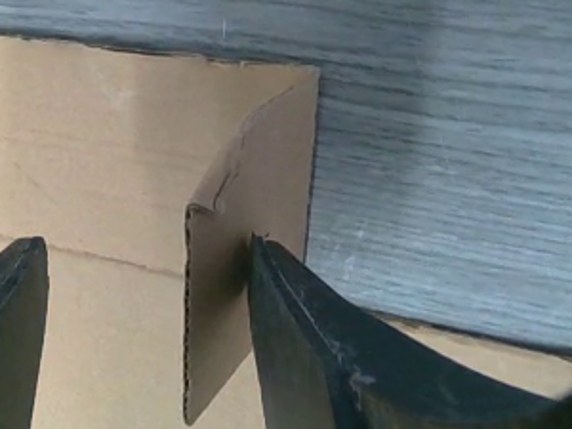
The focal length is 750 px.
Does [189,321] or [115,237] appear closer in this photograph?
[189,321]

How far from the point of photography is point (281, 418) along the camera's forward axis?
115 millimetres

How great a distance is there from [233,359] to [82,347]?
77 millimetres

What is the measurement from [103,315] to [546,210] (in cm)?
11.5

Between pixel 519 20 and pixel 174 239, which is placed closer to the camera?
pixel 519 20

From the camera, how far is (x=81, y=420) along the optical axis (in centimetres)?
22.4

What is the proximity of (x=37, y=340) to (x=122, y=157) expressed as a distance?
6.7 cm

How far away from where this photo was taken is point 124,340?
0.209 m

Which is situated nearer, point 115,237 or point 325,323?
point 325,323

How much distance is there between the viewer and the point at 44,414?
0.226 meters

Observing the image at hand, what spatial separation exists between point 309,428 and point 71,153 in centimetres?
12.1

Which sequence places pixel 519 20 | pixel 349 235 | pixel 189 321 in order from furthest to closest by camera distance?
1. pixel 349 235
2. pixel 519 20
3. pixel 189 321

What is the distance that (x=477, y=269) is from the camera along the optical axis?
0.589 feet

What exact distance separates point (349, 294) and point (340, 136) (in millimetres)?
40

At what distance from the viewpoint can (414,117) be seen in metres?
0.170

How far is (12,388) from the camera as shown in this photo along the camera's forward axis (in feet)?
0.362

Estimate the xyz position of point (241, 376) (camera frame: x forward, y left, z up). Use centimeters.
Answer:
(20.4, 1.2, -4.3)

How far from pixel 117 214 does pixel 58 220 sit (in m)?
0.018

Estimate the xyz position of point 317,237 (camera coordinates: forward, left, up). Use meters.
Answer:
(0.185, -0.007, -0.005)

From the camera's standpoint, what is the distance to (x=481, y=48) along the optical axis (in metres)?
0.162

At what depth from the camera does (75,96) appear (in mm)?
185

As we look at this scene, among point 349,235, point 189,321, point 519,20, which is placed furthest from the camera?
point 349,235

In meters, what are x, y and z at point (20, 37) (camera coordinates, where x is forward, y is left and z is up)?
(0.183, 0.068, 0.046)
